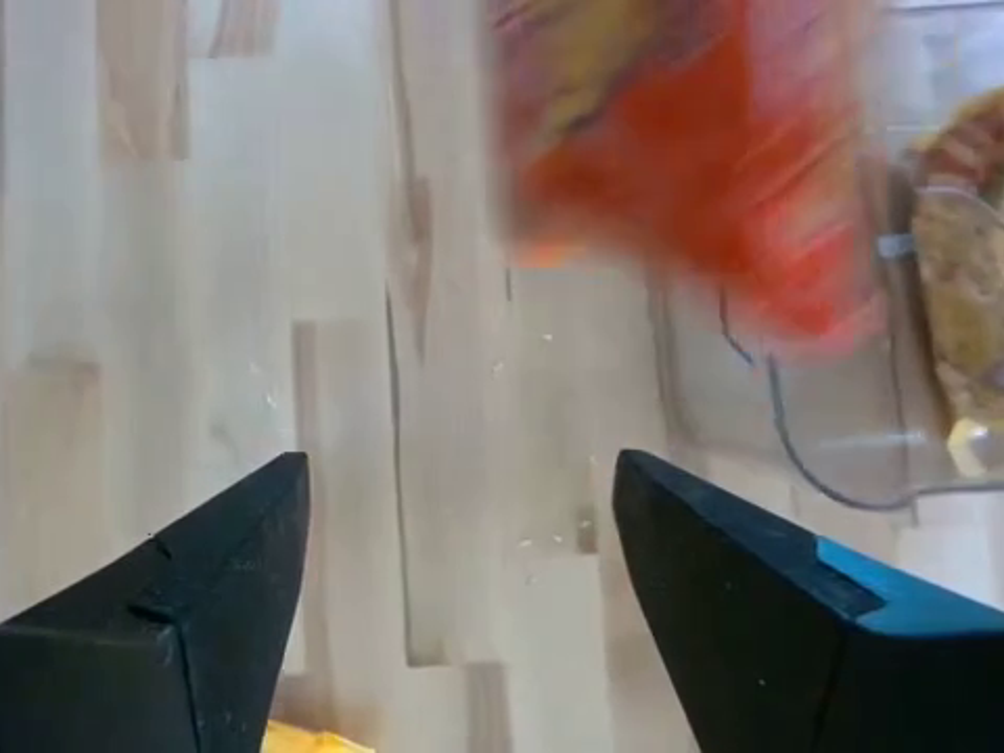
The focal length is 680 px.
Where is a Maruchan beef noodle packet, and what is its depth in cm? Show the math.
Location: (676, 101)
Edges: (503, 170), (854, 170)
Span in pixels = 854 - 503 = 351 px
Real span ~ 16.6 cm
Depth = focal length * real span / span in pixels = 680 * 16.6 / 351 = 32.2 cm
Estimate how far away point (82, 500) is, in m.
0.30
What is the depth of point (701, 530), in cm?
8.3
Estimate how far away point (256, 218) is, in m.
0.31
